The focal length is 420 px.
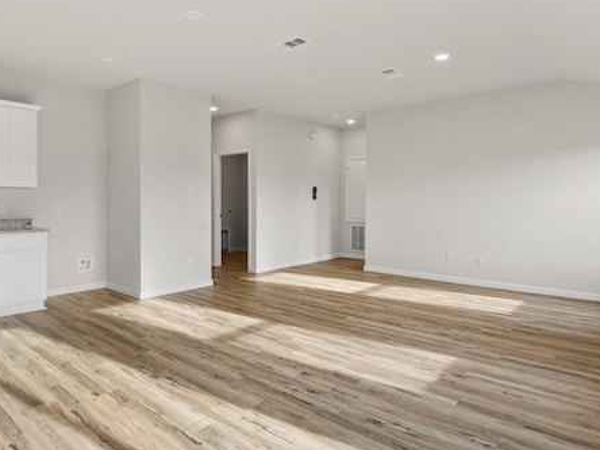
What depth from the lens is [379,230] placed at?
289 inches

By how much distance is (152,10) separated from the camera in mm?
3142

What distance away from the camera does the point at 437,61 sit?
4.62m

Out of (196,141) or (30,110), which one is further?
(196,141)

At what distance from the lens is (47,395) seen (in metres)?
2.57

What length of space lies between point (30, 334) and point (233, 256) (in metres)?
5.51

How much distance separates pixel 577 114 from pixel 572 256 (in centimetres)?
179

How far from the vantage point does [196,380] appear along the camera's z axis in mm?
2888

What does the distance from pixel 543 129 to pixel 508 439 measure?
464 centimetres

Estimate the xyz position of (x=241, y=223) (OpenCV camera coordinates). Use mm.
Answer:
(-1445, -47, 10007)

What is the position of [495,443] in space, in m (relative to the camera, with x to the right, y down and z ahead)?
(0.99, 1.12, 2.31)

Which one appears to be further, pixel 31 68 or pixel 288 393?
pixel 31 68

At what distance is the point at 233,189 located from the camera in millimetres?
9733

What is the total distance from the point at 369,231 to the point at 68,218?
478cm

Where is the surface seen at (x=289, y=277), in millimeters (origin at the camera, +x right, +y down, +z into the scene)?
(-185, 827, 6724)

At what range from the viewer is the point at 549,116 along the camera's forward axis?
224 inches

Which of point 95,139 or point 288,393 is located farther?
point 95,139

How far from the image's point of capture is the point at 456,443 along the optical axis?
7.52ft

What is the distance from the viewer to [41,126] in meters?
4.84

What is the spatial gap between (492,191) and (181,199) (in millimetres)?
4373

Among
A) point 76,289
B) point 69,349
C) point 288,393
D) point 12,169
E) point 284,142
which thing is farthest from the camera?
point 284,142

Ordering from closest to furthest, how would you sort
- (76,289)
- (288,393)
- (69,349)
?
(288,393)
(69,349)
(76,289)

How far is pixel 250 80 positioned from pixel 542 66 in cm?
336
